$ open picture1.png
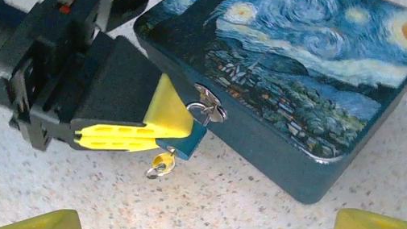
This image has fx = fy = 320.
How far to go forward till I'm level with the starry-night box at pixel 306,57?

12.1 cm.

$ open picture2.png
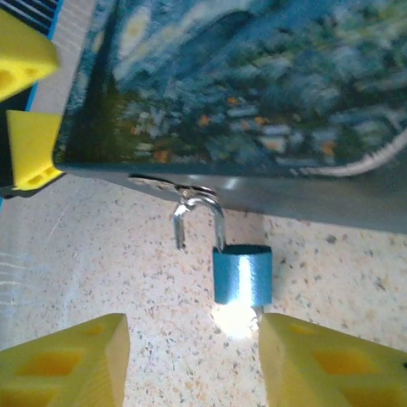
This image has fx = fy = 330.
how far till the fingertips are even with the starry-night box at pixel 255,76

1.7 cm.

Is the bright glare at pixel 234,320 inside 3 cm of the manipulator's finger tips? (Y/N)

N.

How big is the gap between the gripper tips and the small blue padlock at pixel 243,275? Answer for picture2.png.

4.6 cm.

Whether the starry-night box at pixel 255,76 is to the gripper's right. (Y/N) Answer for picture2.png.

Y.

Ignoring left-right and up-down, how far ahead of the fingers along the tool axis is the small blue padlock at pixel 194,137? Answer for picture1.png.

10.2 cm.

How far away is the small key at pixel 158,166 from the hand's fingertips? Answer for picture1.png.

10.8 cm.

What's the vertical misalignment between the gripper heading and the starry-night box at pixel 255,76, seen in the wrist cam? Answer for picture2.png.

Up by 6.5 cm.

